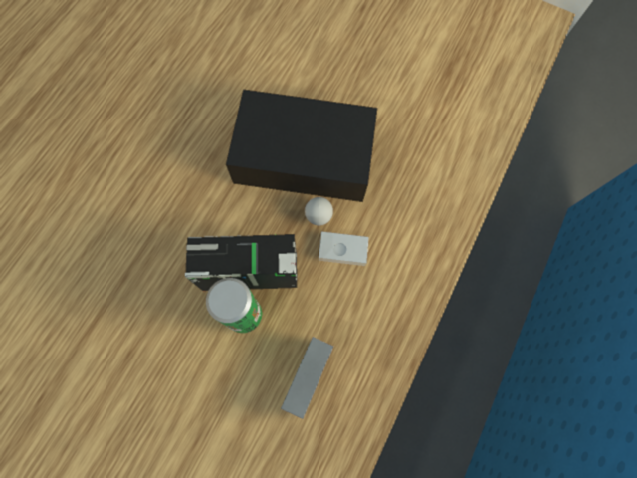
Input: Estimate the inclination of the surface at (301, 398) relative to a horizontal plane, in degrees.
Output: Approx. 0°
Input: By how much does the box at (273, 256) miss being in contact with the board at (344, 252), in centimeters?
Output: Approx. 3.3 cm
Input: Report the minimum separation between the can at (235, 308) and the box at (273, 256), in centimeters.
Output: Approx. 1.0 cm
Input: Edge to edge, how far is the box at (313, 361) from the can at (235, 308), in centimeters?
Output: Approx. 7.8 cm
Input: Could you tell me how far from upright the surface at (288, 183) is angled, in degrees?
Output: Approx. 0°
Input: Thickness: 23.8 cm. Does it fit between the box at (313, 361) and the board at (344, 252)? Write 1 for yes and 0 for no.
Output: 0
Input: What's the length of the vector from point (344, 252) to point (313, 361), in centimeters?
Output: Approx. 17.0 cm
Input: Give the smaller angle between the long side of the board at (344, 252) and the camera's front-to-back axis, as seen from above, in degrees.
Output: Approx. 87°
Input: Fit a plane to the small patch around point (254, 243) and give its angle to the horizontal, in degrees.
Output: Approx. 0°
